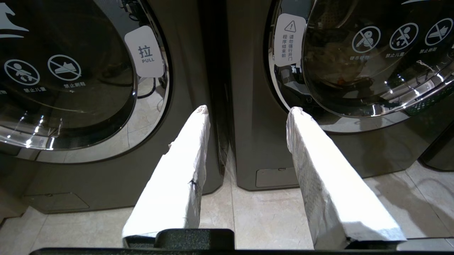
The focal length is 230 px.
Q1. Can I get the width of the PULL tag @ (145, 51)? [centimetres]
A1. around 5.3 centimetres

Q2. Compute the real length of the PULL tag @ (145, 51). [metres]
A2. around 0.094 metres

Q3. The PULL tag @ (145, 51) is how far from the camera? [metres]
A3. around 0.419 metres

